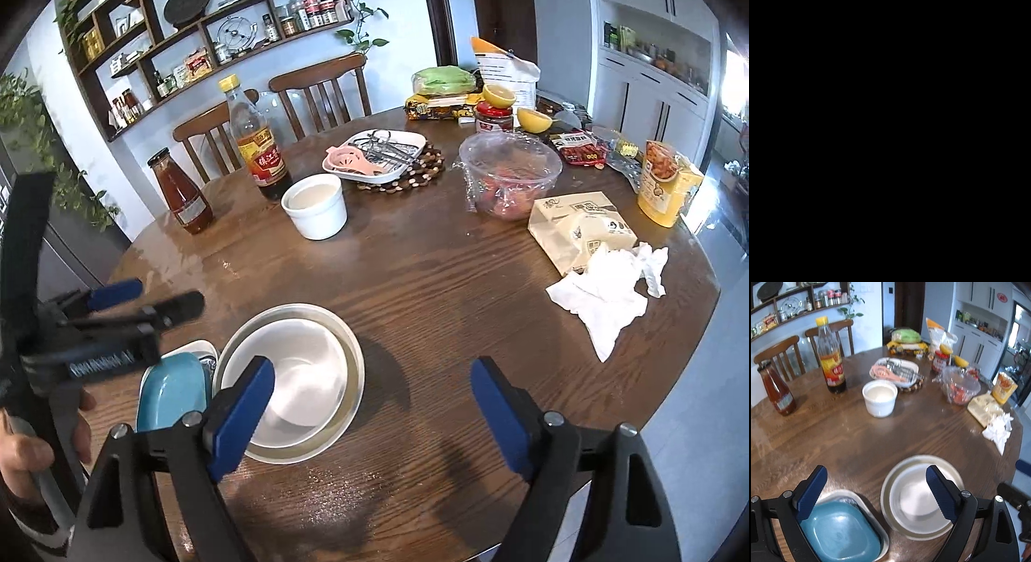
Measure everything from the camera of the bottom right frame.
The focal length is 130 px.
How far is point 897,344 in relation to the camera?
23.67 inches

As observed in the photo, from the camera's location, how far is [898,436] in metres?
0.310

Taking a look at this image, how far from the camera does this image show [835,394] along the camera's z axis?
0.394 m

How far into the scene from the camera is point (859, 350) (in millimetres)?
1365

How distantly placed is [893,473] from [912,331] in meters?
0.695

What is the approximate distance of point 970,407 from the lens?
37.5cm

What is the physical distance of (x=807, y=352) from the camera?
0.990 meters

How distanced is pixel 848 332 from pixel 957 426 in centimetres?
117.9

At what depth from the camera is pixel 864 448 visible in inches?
11.20

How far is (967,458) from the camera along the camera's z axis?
28.1 cm

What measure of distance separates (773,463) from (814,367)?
1.253m

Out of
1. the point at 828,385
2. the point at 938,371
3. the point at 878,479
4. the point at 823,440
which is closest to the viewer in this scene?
the point at 878,479

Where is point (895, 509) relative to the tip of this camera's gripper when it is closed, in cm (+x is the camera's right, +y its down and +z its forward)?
(2.3, 8.4, 3.4)

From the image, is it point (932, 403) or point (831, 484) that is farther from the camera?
point (932, 403)

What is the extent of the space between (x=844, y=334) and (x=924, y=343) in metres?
0.859

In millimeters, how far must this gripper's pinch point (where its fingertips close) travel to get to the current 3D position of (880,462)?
144

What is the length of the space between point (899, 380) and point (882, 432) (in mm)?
171

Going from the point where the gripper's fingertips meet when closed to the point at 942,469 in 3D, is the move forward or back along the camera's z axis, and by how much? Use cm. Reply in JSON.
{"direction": "forward", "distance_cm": 7.8}

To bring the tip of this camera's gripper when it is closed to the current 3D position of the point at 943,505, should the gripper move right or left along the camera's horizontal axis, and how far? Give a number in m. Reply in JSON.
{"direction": "right", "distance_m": 0.053}

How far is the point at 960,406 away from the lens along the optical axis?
396 millimetres

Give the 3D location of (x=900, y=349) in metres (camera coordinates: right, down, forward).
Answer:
(0.055, -0.353, 0.578)

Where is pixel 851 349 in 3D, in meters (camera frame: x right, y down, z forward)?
(-0.359, -0.695, 1.091)

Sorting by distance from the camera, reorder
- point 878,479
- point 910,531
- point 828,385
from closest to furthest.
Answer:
point 910,531 → point 878,479 → point 828,385

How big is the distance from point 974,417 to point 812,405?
0.513 meters

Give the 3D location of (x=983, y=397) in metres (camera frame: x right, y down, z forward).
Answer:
(0.302, -0.082, 0.354)

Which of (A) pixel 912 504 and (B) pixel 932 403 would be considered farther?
(B) pixel 932 403

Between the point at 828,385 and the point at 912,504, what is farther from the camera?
the point at 828,385
